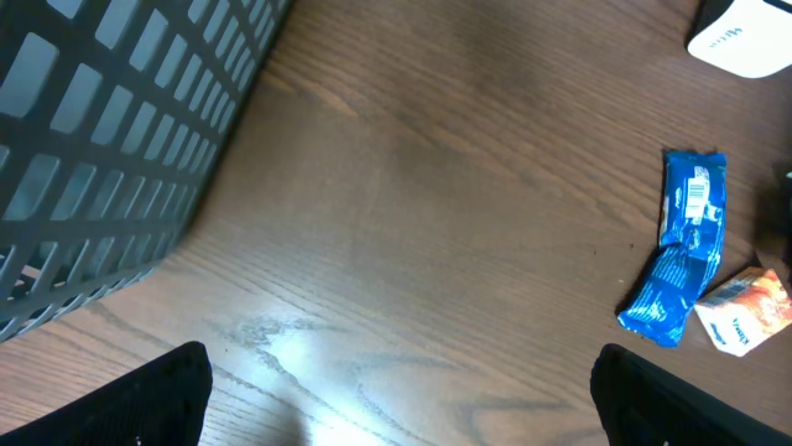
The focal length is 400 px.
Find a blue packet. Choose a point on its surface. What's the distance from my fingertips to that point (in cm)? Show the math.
Where the fingertips would meet: at (394, 366), depth ≈ 9.5 cm
Blue packet: at (686, 265), depth ≈ 37.0 cm
Forward = object depth - fingertip depth = 37.0 - 9.5 = 27.5 cm
Right of the fingertips ≈ 26.9 cm
Down from the fingertips ≈ 0.5 cm
Total distance = sqrt(forward^2 + right^2 + down^2) = sqrt(27.5^2 + 26.9^2 + 0.5^2) = 38.5 cm
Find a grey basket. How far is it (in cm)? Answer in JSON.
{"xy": [128, 72], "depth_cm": 17.6}
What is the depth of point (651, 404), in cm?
7.3
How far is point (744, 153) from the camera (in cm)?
40.3
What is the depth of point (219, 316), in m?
0.352
